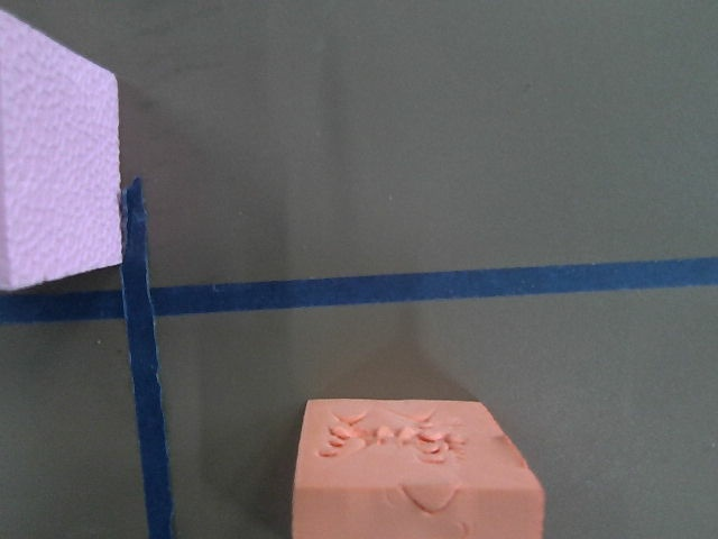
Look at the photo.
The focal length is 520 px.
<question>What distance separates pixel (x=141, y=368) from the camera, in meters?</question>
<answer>approximately 0.178 m</answer>
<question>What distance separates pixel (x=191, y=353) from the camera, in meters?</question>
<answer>approximately 0.179 m</answer>
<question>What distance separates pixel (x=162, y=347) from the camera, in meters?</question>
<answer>approximately 0.178 m</answer>
